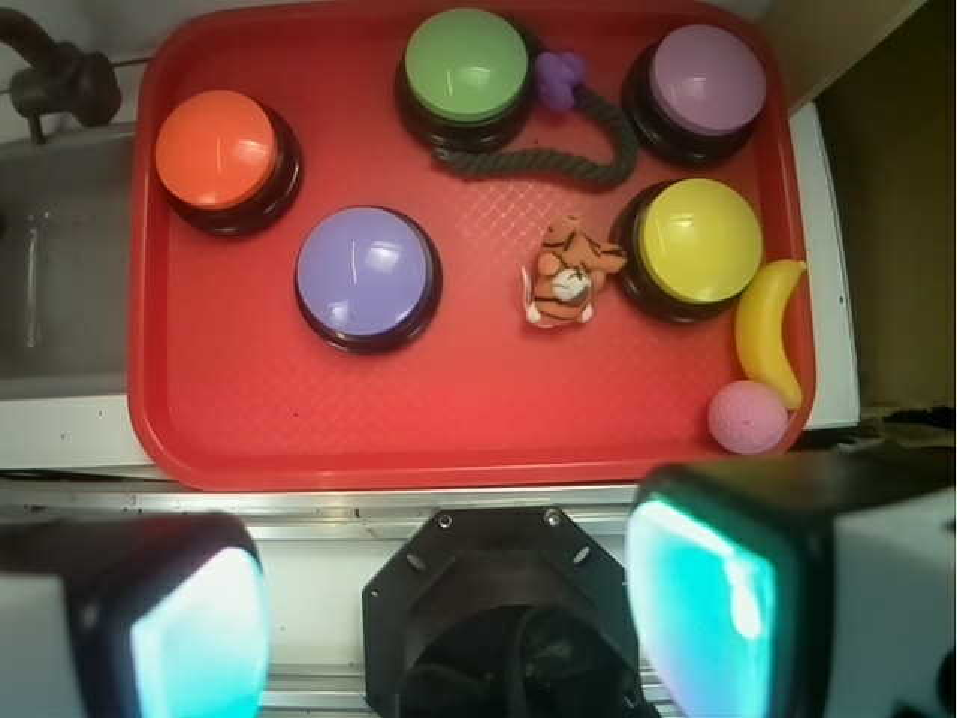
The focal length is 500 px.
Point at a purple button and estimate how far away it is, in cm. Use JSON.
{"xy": [367, 271], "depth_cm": 26.1}
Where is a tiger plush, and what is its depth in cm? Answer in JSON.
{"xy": [567, 274], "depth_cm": 26.2}
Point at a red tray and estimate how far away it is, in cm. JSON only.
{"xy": [226, 436], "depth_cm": 28.4}
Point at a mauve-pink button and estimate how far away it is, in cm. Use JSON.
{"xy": [706, 80], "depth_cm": 27.7}
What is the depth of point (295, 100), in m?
0.300
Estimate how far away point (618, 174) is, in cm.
29.4
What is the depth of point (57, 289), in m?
0.298
